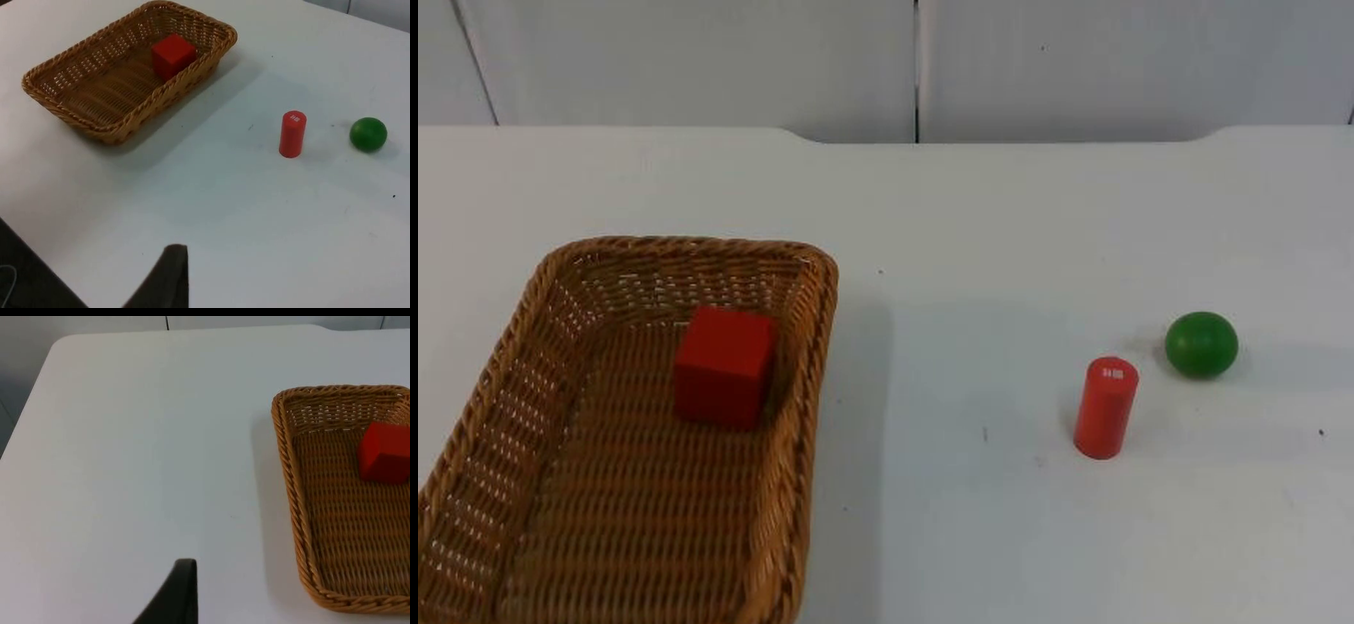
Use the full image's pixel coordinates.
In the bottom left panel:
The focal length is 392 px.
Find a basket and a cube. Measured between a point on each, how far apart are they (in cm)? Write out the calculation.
Basket: at (291, 477), depth ≈ 42.8 cm
Cube: at (384, 452), depth ≈ 44.0 cm
Offset in the image plane ≈ 10.8 cm
Depth offset = 44.0 − 42.8 = 1.2 cm
Total distance = √(offset in the image plane² + depth offset²) = √(10.8² + 1.2²) = 10.9 cm
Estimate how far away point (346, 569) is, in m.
0.411
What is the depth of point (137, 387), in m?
0.648
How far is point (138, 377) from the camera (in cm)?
66.5
